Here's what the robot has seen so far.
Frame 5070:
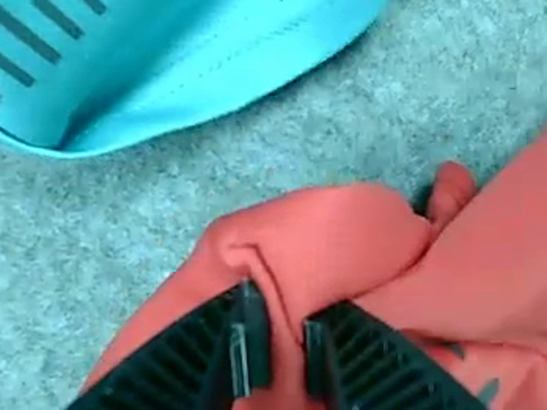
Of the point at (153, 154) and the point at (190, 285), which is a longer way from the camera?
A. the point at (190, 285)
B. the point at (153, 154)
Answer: B. the point at (153, 154)
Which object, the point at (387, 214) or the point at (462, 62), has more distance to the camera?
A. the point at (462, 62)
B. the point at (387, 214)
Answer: A. the point at (462, 62)
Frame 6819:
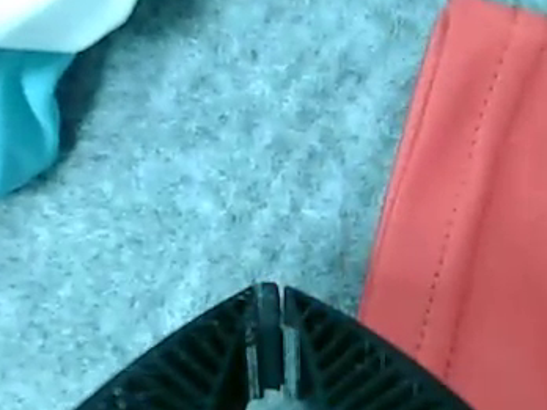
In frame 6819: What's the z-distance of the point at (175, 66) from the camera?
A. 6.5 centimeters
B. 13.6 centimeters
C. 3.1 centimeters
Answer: B. 13.6 centimeters
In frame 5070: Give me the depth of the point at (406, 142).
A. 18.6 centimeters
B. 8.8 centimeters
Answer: A. 18.6 centimeters
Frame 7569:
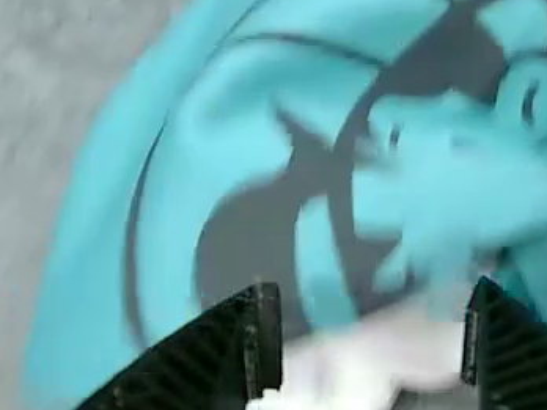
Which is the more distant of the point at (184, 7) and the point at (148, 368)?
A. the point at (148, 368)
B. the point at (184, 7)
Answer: B. the point at (184, 7)
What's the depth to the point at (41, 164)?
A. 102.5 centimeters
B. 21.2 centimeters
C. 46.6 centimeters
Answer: B. 21.2 centimeters
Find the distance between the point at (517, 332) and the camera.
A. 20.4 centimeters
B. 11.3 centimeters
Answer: B. 11.3 centimeters
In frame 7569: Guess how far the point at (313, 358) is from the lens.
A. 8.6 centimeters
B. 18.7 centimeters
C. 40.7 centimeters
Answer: B. 18.7 centimeters
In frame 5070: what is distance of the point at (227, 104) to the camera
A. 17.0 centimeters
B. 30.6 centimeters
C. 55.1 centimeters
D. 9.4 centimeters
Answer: A. 17.0 centimeters
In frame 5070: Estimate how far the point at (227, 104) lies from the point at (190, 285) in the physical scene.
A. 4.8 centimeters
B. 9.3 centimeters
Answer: A. 4.8 centimeters
